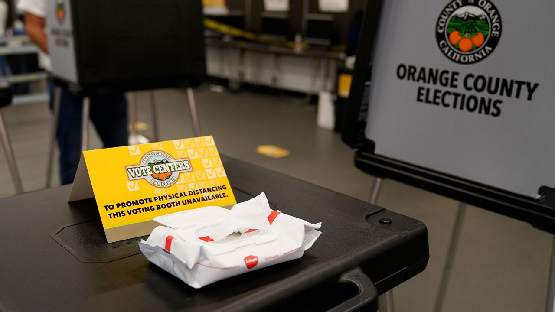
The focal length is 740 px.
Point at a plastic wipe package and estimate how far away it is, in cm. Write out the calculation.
Location: (227, 241)
Endpoints: (140, 249), (318, 231)
Span in the image = √((318 − 140)² + (249 − 231)²) = 179 px
True span ≈ 18.3 cm
Depth = focal length × true span ÷ span in the image = 740 × 18.3 ÷ 179 = 75.7 cm
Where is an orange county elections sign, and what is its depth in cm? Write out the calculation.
Location: (150, 183)
Endpoints: (70, 196), (225, 171)
Span in the image = √((225 − 70)² + (196 − 171)²) = 157 px
True span ≈ 17.5 cm
Depth = focal length × true span ÷ span in the image = 740 × 17.5 ÷ 157 = 82.5 cm
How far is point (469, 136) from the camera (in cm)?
97.0
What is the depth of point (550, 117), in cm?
90.6
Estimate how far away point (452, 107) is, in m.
0.981
